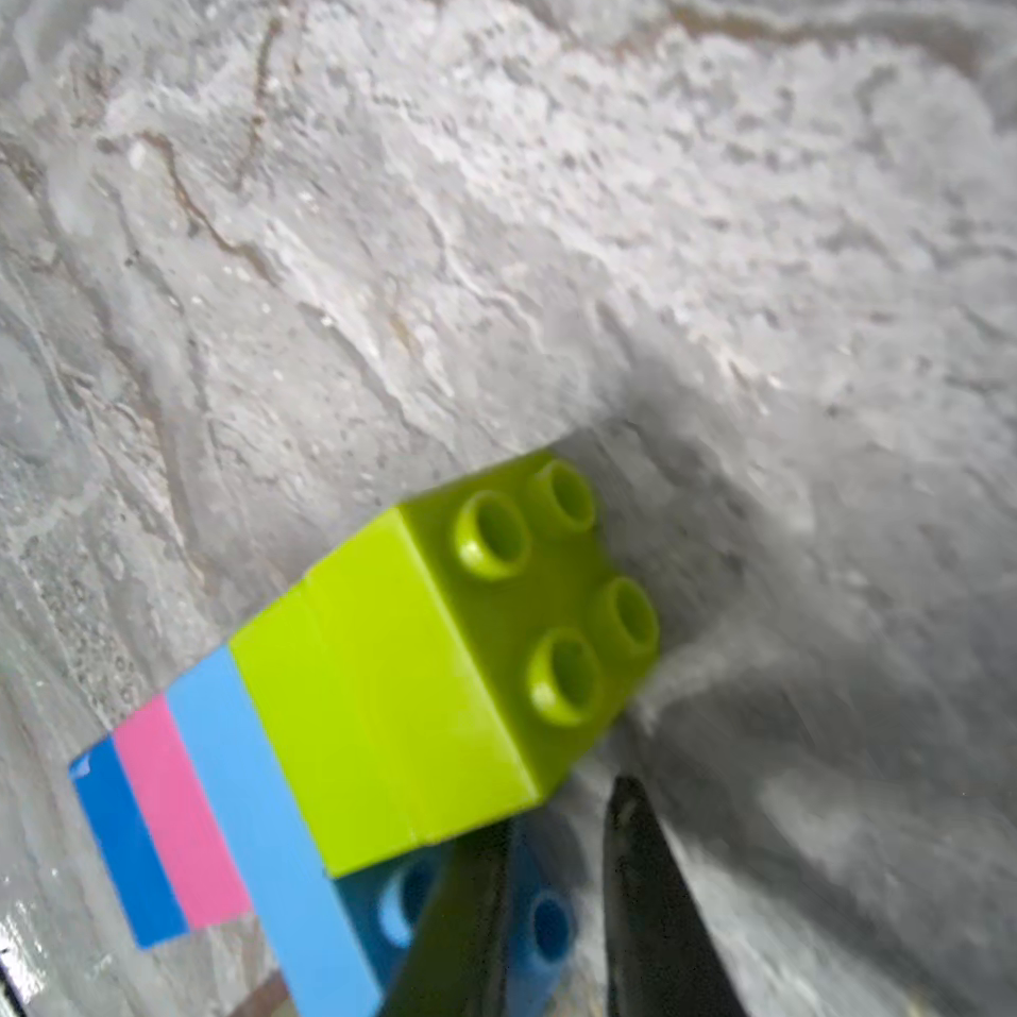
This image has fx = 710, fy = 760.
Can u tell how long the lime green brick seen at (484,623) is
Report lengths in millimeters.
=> 48 millimeters
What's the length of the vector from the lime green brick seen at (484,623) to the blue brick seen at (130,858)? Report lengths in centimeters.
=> 9.3 centimeters
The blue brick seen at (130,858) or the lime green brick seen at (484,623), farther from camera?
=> the blue brick
